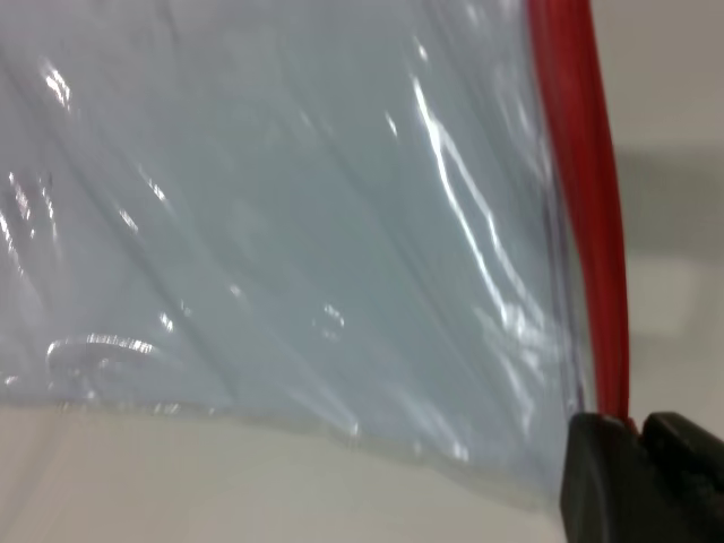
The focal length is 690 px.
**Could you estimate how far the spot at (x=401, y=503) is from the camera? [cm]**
About 21.5 centimeters.

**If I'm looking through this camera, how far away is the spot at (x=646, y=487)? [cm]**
About 9.9 centimeters.

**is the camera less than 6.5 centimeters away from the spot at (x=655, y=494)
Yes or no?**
No.

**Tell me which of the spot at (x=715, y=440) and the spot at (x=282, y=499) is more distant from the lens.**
The spot at (x=282, y=499).

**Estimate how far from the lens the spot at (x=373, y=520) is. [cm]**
About 21.6 centimeters.

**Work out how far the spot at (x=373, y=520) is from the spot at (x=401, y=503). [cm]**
About 1.0 centimeters.

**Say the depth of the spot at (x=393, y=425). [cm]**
About 21.1 centimeters.

